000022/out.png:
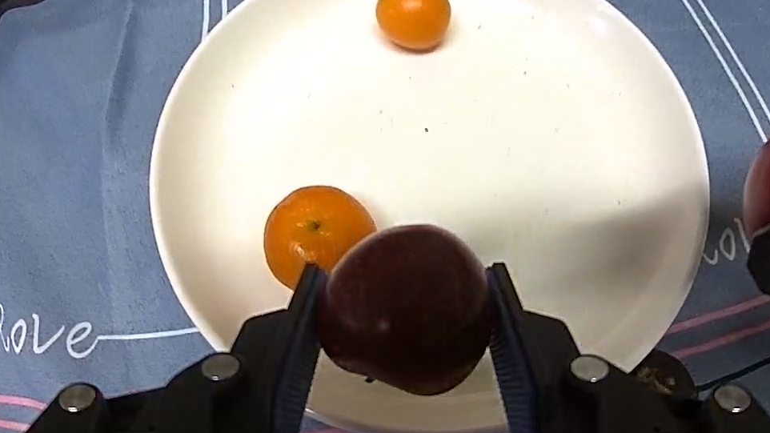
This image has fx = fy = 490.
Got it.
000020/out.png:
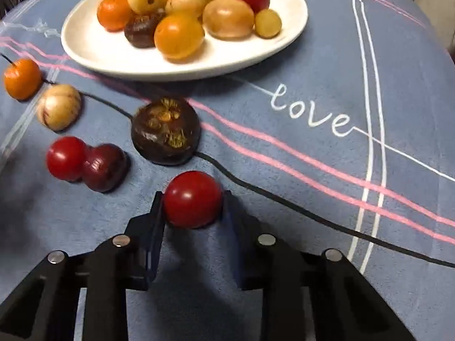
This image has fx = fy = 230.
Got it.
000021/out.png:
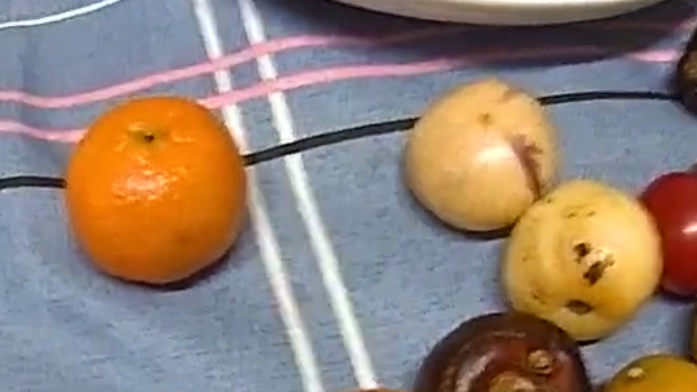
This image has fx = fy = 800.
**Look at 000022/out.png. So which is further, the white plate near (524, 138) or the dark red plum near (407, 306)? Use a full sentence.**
Of the white plate near (524, 138) and the dark red plum near (407, 306), the one farther from the camera is the white plate.

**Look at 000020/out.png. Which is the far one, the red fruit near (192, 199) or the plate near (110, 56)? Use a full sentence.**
Of the red fruit near (192, 199) and the plate near (110, 56), the one with the larger depth is the plate.

